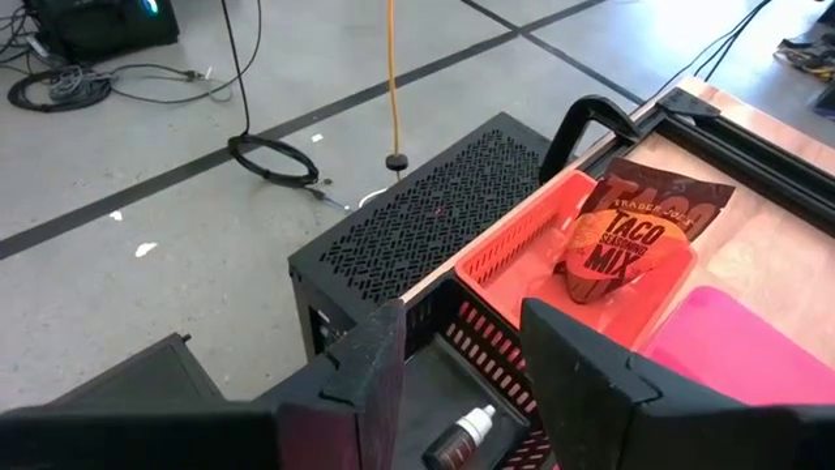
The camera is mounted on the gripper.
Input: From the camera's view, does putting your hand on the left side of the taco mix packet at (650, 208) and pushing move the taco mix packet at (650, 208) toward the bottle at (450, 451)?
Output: no
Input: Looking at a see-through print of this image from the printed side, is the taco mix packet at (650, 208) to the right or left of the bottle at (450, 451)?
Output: right
